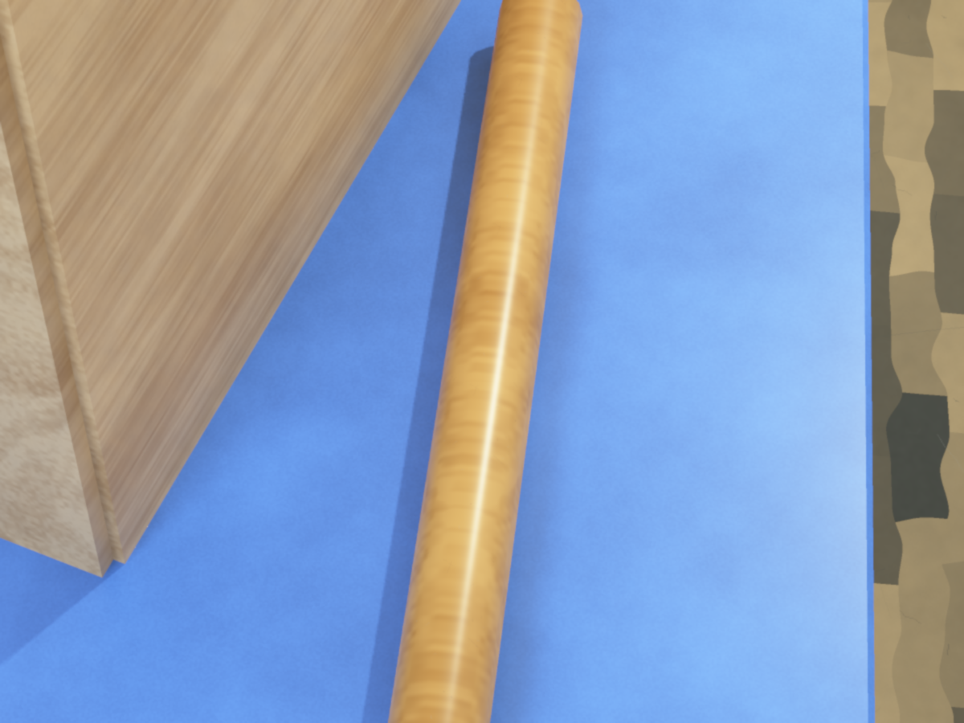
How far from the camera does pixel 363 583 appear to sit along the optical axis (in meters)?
0.682

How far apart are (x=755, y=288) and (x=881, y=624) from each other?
0.904 meters

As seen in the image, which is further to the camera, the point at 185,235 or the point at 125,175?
the point at 185,235

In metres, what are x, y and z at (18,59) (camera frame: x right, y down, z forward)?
(-0.093, -0.061, 0.525)

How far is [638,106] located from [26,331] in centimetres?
24.5

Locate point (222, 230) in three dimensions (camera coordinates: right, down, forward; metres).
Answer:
(-0.067, -0.033, 0.670)

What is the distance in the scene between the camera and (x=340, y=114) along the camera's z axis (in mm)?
728

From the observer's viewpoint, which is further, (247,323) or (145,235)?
(247,323)

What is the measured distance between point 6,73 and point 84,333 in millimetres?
92

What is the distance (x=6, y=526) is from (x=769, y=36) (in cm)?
27.8

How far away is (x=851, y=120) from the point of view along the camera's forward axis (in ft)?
2.541

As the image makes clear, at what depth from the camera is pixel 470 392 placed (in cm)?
68.7

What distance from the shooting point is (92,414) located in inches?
24.74

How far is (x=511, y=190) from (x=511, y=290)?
3.4cm

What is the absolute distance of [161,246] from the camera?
63.3cm

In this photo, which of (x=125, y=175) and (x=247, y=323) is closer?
(x=125, y=175)

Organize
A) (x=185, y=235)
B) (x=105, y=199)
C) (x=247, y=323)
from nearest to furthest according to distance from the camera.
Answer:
1. (x=105, y=199)
2. (x=185, y=235)
3. (x=247, y=323)

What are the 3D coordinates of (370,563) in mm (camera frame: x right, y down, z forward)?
(-29, 53, 685)

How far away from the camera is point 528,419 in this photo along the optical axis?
2.280 ft

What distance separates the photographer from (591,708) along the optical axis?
661 mm

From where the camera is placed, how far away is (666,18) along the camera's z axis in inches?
31.41

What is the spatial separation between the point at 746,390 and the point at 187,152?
7.05 inches

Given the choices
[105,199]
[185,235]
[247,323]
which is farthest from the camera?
[247,323]
